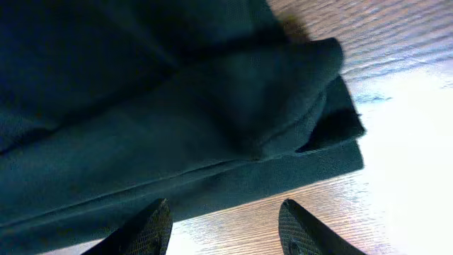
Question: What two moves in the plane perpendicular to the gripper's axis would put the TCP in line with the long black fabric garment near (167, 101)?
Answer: left 35 mm, up 27 mm

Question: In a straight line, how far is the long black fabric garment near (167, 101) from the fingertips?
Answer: approximately 76 mm

